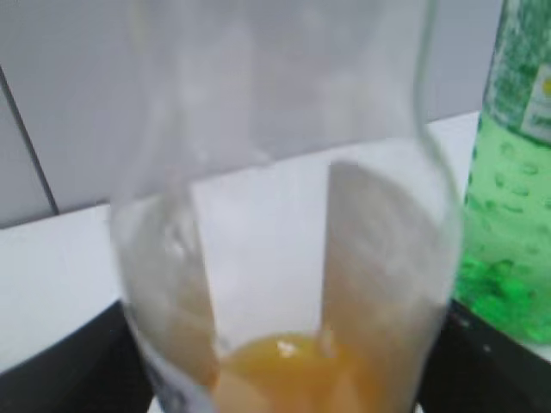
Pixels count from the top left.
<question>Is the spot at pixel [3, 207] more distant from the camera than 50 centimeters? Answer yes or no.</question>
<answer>No</answer>
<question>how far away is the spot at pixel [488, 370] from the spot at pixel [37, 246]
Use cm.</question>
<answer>They're about 25.8 centimeters apart.</answer>
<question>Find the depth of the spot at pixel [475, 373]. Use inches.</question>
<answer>Roughly 3.1 inches from the viewpoint.</answer>
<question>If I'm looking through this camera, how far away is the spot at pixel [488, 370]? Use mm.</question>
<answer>Estimated at 75 millimeters.</answer>
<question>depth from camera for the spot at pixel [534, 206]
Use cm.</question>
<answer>It's about 16.0 centimeters away.</answer>
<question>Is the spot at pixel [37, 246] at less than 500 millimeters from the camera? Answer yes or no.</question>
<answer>Yes</answer>
